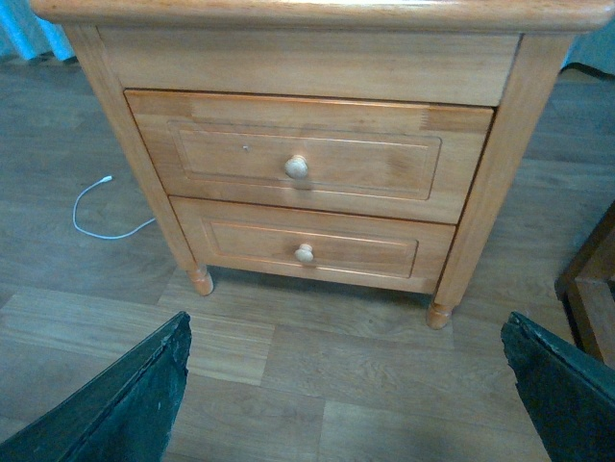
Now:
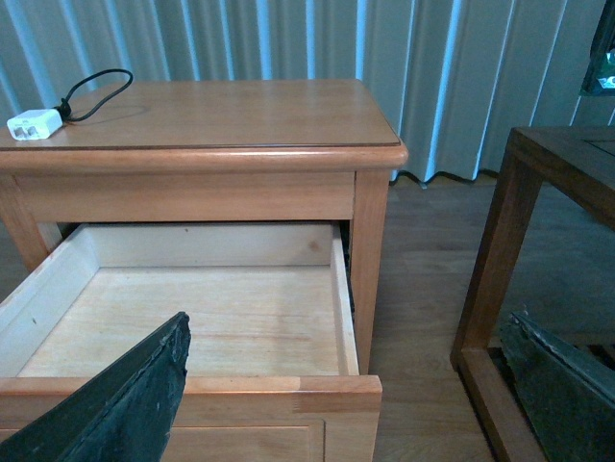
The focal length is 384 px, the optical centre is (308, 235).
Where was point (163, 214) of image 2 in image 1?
[261, 84]
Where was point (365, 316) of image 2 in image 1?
[480, 229]
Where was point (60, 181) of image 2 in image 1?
[145, 35]
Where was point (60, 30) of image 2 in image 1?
out of view
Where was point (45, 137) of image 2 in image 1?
out of view
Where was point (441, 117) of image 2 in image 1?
out of view
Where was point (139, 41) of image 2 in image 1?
out of view
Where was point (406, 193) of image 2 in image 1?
hidden
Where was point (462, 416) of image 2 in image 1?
hidden
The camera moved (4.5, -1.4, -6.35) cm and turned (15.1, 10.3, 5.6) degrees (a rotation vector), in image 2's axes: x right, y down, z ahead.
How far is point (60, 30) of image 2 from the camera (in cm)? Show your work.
Match in image 1: out of view, so can't triangulate
Depth ≈ 106.4 cm
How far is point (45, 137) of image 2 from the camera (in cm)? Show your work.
Match in image 1: out of view, so can't triangulate
Depth ≈ 42.3 cm
